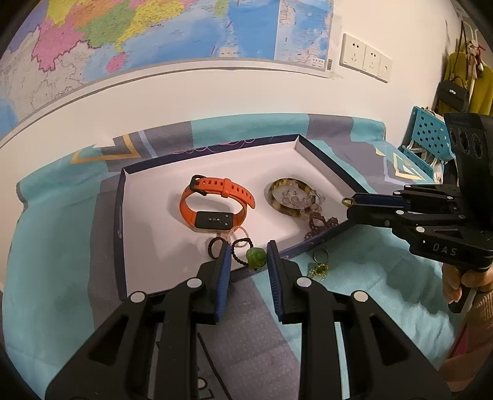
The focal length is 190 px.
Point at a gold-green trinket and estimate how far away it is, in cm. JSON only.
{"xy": [319, 271], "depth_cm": 17.2}
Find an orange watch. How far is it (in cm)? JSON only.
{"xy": [213, 202], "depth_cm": 22.7}
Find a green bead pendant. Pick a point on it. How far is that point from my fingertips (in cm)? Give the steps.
Where the fingertips would meet: pixel (247, 248), depth ≈ 13.1 cm
Green bead pendant: pixel (255, 258), depth ≈ 11.9 cm
Forward = object depth - fingertip depth = 11.9 - 13.1 = -1.2 cm
Right of the fingertips ≈ 0.5 cm
Down from the fingertips ≈ 0.3 cm
Total distance = √(forward² + right² + down²) = √((-1.2)² + 0.5² + 0.3²) = 1.3 cm
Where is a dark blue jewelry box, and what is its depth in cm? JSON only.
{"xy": [120, 227], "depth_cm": 16.3}
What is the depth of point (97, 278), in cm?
13.8
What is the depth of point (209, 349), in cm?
11.5
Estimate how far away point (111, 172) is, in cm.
27.8
